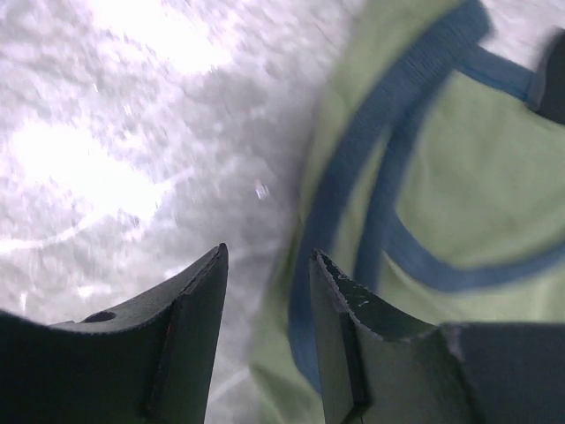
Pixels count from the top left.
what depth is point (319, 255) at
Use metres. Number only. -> 0.133
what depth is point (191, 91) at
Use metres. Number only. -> 0.151
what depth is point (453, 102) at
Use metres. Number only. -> 0.170
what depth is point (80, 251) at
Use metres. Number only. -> 0.166
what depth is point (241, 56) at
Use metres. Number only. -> 0.149
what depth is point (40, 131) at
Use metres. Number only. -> 0.146
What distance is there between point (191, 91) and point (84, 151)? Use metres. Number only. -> 0.054
